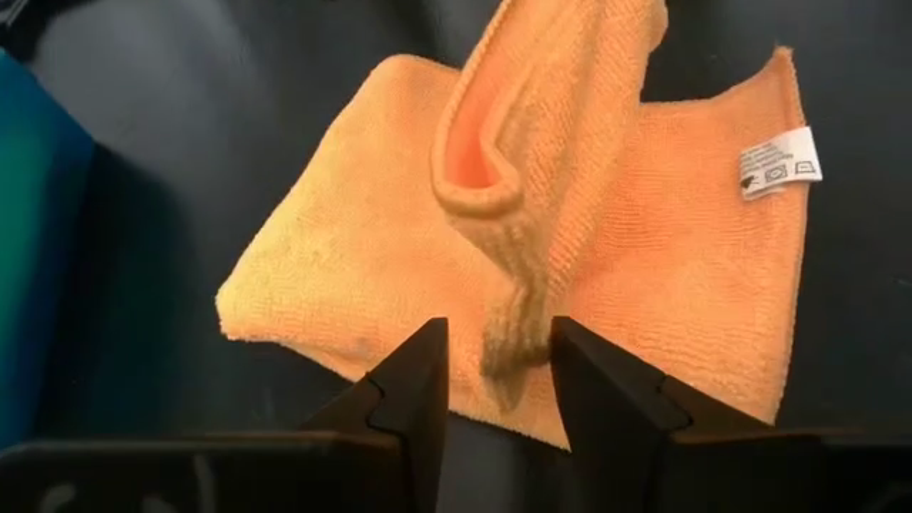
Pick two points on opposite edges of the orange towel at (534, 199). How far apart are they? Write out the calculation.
True size: about 18.2 cm
Opposite edges: (326, 133), (797, 284)
Size in pixels = sqrt((797 - 326)^2 + (284 - 133)^2) = 495 px
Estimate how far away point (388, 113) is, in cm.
20.0
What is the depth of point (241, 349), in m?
0.201
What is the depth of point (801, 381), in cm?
13.6
